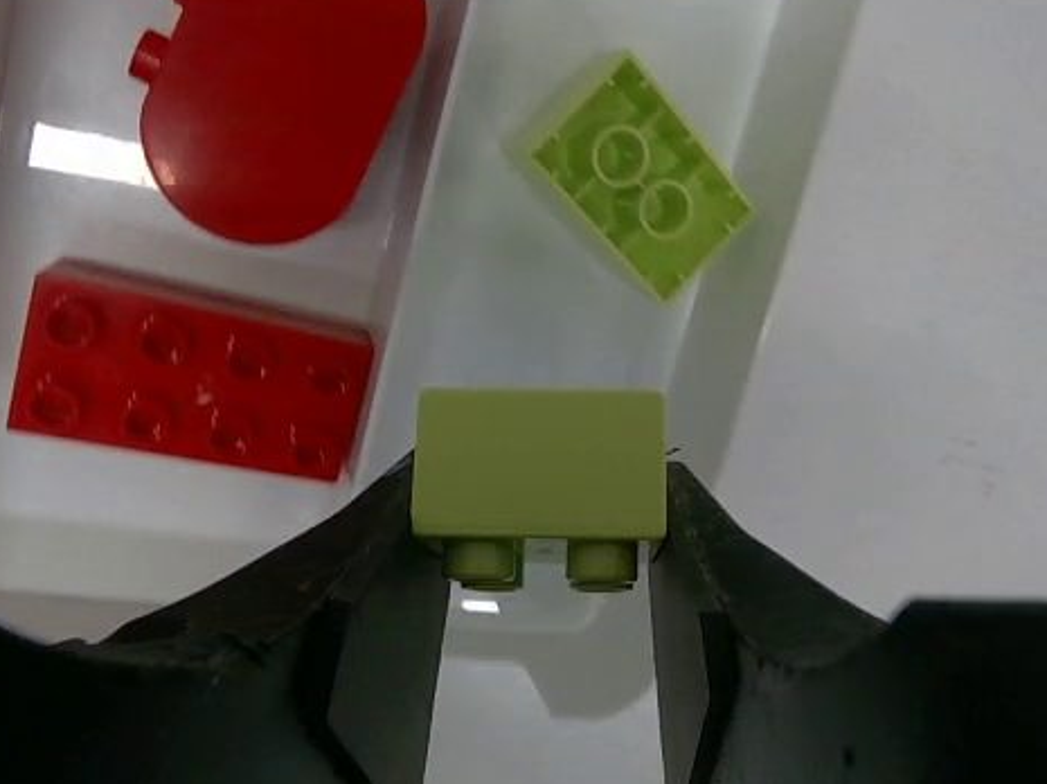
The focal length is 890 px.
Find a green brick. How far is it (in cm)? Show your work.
Pixel: (613, 149)
Endpoints: (559, 96), (714, 250)
Span in the image = √((714 − 559)² + (250 − 96)²) = 218 px
True span ≈ 4.9 cm
Distance = focal length × true span / span in the image = 890 × 4.9 / 218 = 20.0 cm
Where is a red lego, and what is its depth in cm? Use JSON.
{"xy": [138, 363], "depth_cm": 16.9}
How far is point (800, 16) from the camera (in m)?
0.209
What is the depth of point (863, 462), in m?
0.262
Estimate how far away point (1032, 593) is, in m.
0.300
